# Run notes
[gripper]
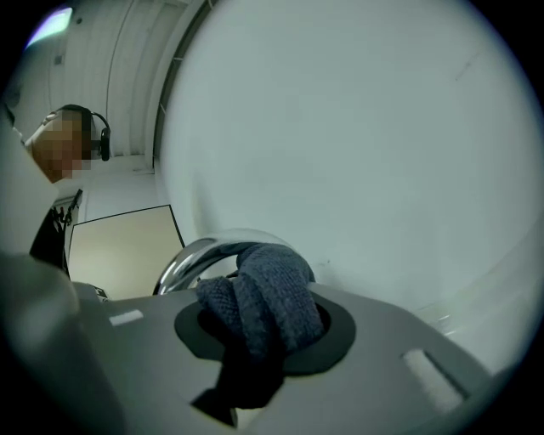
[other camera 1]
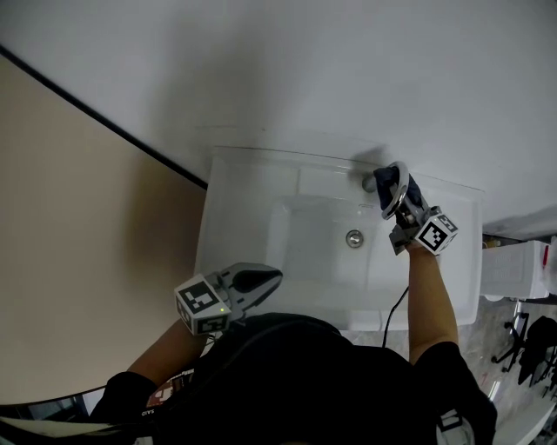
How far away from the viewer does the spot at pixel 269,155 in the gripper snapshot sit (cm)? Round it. Around 21 cm
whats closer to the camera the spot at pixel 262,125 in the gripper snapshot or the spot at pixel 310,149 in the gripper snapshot The spot at pixel 310,149 in the gripper snapshot
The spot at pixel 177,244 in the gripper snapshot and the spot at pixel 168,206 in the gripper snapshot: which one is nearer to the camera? The spot at pixel 177,244 in the gripper snapshot
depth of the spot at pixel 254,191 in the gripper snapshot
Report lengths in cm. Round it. Around 25 cm
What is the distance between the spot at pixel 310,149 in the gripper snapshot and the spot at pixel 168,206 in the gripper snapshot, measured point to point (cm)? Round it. Around 127 cm
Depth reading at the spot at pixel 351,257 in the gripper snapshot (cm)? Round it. Around 15 cm
